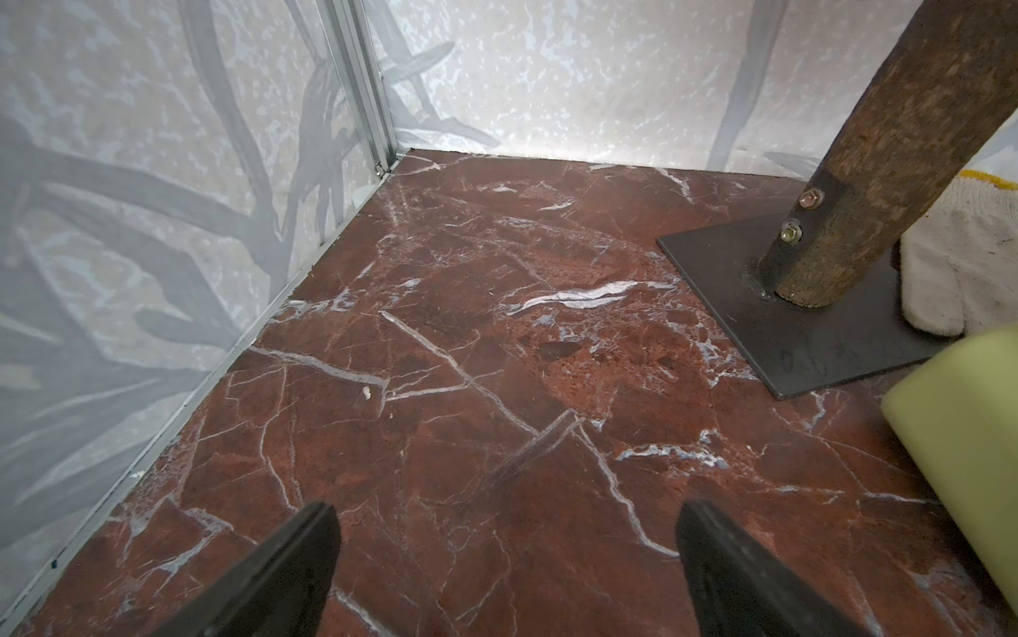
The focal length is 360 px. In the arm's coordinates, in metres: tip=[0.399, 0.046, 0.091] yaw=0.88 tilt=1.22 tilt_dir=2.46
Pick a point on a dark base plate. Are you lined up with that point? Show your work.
Dark base plate: pixel (807, 350)
Spot straight below the gripper: (513, 579)
Gap right in the picture ≈ 0.181 m
Gap up in the picture ≈ 0.107 m
Picture right, in the arm's axes = (cos(yaw), sin(yaw)) = (cos(0.88), sin(0.88)) = (0.637, 0.771)
Picture up, in the arm's axes = (-sin(yaw), cos(yaw)) = (-0.771, 0.637)
Move = gap right × picture right + gap up × picture up = 0.181 × (0.637, 0.771) + 0.107 × (-0.771, 0.637) = (0.033, 0.208) m
Target = tip + move = (0.399, 0.046) + (0.033, 0.208) = (0.432, 0.254) m
Length of the move = √(0.033² + 0.208²) = 0.211 m
Lined up (within 0.02 m)? 0.211 ≥ 0.02, so no
